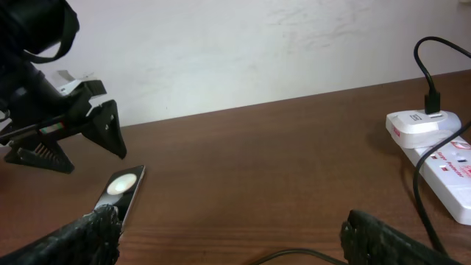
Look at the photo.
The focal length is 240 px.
> If the camera wanted to lean toward the phone, which way would it lean, left or right?
left
> Would moving the gripper left in the camera's view bring it closer to the phone?
yes
> If the image is read out row by row starting from the top, is the white plug block at column 417, row 129 reached after the phone?
no
> With col = 1 - int(2 * x / width), which index would the white plug block at column 417, row 129 get, column 1 or column 0?
column 0
